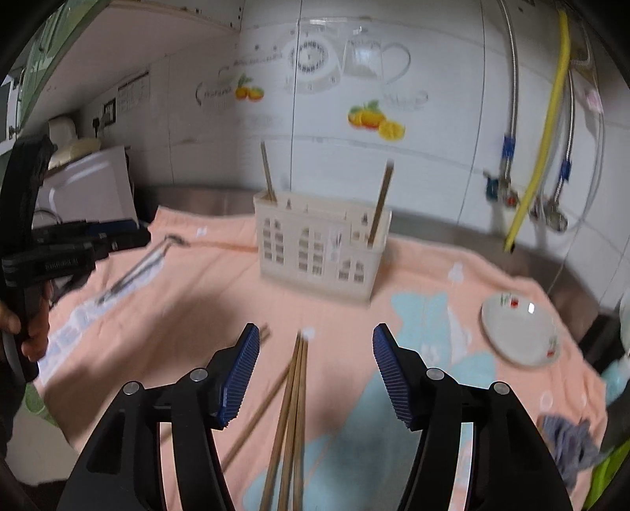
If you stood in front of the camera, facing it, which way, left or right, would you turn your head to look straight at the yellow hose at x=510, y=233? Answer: left
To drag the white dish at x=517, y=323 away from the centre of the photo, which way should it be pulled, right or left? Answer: right
